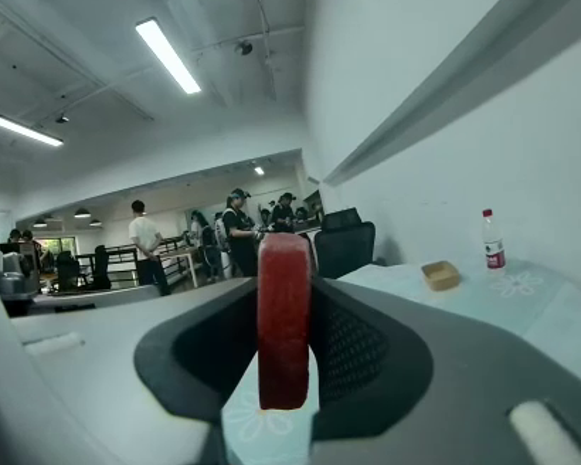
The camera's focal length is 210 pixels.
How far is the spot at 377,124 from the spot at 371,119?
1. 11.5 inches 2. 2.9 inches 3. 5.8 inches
2
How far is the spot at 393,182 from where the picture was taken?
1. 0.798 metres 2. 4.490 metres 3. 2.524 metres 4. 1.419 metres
4
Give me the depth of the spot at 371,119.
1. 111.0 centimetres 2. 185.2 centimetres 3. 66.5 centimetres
1
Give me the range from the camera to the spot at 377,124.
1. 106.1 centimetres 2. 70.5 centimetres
1
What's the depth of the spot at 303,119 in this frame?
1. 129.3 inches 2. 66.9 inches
1
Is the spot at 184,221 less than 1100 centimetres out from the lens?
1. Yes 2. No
1
